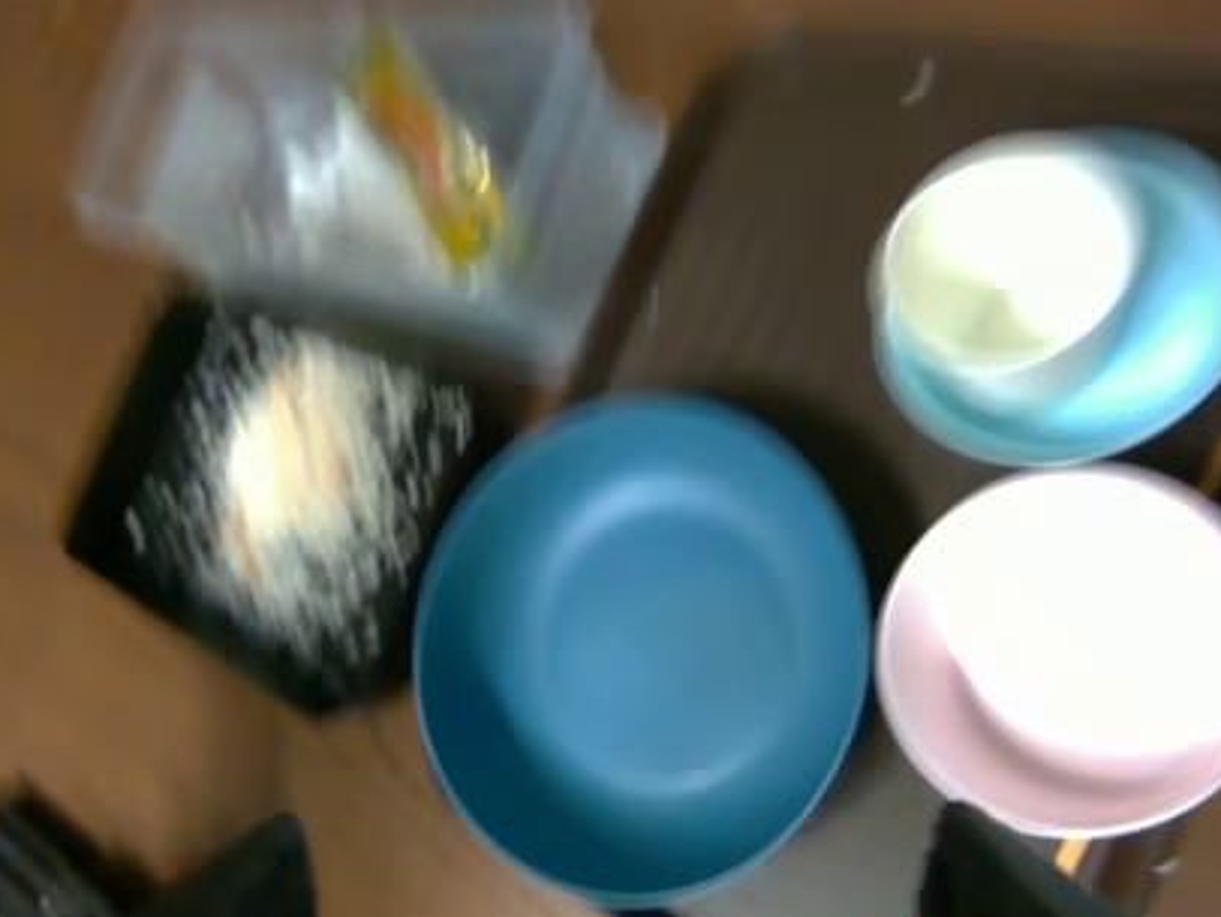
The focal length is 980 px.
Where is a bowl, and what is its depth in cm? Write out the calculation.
Position in the image: (1081, 620)
Endpoints: (1084, 470), (1084, 834)
Apparent size = 834 - 470 = 364 px
Actual size ~ 11.9 cm
Distance from the camera = focal length * actual size / apparent size = 980 * 11.9 / 364 = 32.0 cm
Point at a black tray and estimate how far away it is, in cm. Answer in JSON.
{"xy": [822, 130], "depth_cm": 45.1}
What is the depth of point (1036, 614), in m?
0.349
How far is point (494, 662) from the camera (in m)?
0.460
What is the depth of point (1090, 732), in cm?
34.4
